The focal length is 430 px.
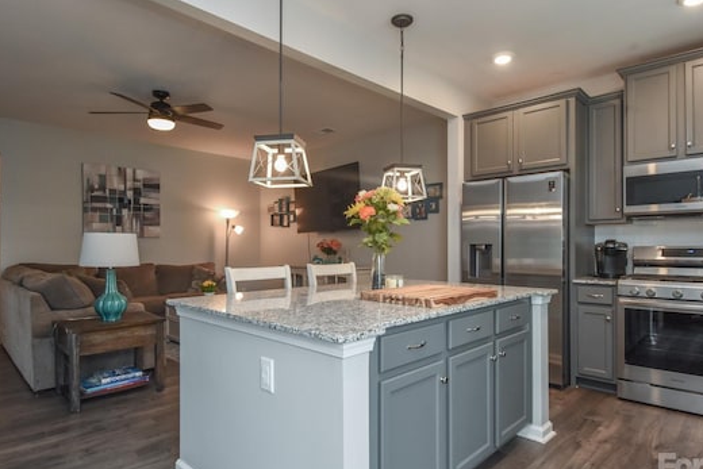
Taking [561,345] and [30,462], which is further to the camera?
[561,345]

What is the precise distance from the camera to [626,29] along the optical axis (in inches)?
121

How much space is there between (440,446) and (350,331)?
0.82 meters

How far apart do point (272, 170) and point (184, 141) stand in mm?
4927

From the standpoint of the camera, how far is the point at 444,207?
16.7ft

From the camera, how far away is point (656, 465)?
7.28ft

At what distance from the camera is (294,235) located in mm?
7262

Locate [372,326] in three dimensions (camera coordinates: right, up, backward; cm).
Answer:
(7, -32, -150)

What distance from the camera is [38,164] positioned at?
18.6ft

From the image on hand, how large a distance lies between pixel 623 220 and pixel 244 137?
187 inches

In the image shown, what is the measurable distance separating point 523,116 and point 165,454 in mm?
3698

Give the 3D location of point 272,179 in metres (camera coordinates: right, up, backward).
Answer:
(-0.38, 0.27, -2.13)

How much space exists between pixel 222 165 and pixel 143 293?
8.49 ft

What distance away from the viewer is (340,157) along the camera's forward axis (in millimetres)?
6489

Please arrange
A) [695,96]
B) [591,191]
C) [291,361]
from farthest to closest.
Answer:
[591,191]
[695,96]
[291,361]

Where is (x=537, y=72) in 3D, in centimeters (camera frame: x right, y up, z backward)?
(167, 145, -387)

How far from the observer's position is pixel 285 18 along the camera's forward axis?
8.98ft

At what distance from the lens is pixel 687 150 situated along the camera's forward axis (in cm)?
313

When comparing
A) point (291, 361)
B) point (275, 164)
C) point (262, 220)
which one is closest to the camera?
point (291, 361)

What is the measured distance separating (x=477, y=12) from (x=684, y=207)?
2080mm

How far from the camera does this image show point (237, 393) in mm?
1830

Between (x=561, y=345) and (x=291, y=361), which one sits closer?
(x=291, y=361)

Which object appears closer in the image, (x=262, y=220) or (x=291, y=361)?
(x=291, y=361)
